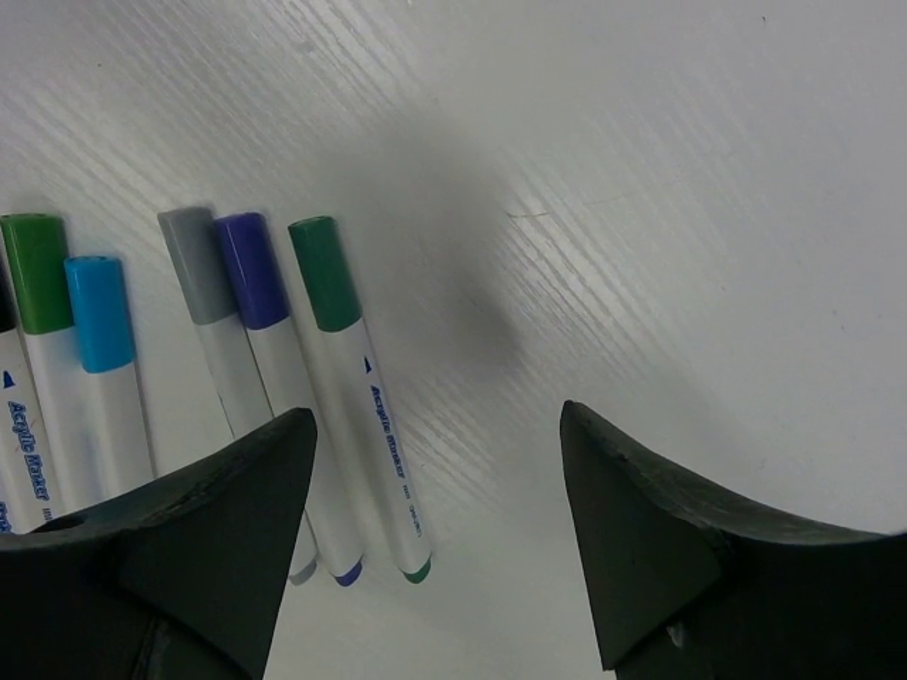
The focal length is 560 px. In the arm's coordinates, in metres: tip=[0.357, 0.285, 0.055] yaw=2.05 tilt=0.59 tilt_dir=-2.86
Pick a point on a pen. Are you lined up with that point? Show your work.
Pen: at (332, 296)
Where the gripper would land: (428, 382)
Gap right in the picture ~ -0.027 m
Gap up in the picture ~ 0.030 m
Picture right, in the arm's axes = (cos(yaw), sin(yaw)) = (cos(2.05), sin(2.05)) = (-0.461, 0.887)
Picture up, in the arm's axes = (-sin(yaw), cos(yaw)) = (-0.887, -0.461)
Move = gap right * picture right + gap up * picture up = -0.027 * (-0.461, 0.887) + 0.030 * (-0.887, -0.461) = (-0.014, -0.038) m
New position = tip + move = (0.357, 0.285) + (-0.014, -0.038) = (0.343, 0.247) m
Distance to move = sqrt((-0.014)**2 + (-0.038)**2) = 0.040 m
Lined up (within 0.02 m)? 0.040 >= 0.02, so no
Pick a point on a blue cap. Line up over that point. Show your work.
Blue cap: at (92, 276)
Where the gripper would land: (428, 382)
Gap right in the picture ~ -0.088 m
Gap up in the picture ~ 0.038 m
Picture right, in the arm's axes = (cos(yaw), sin(yaw)) = (cos(2.05), sin(2.05)) = (-0.461, 0.887)
Picture up, in the arm's axes = (-sin(yaw), cos(yaw)) = (-0.887, -0.461)
Move = gap right * picture right + gap up * picture up = -0.088 * (-0.461, 0.887) + 0.038 * (-0.887, -0.461) = (0.007, -0.096) m
New position = tip + move = (0.357, 0.285) + (0.007, -0.096) = (0.364, 0.189) m
Distance to move = sqrt(0.007**2 + (-0.096)**2) = 0.096 m
Lined up before moving (within 0.02 m)? 0.096 >= 0.02, so no
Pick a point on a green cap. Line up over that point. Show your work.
Green cap: at (36, 237)
Where the gripper would land: (428, 382)
Gap right in the picture ~ -0.100 m
Gap up in the picture ~ 0.049 m
Picture right, in the arm's axes = (cos(yaw), sin(yaw)) = (cos(2.05), sin(2.05)) = (-0.461, 0.887)
Picture up, in the arm's axes = (-sin(yaw), cos(yaw)) = (-0.887, -0.461)
Move = gap right * picture right + gap up * picture up = -0.100 * (-0.461, 0.887) + 0.049 * (-0.887, -0.461) = (0.003, -0.111) m
New position = tip + move = (0.357, 0.285) + (0.003, -0.111) = (0.360, 0.174) m
Distance to move = sqrt(0.003**2 + (-0.111)**2) = 0.111 m
Lined up before moving (within 0.02 m)? 0.111 >= 0.02, so no
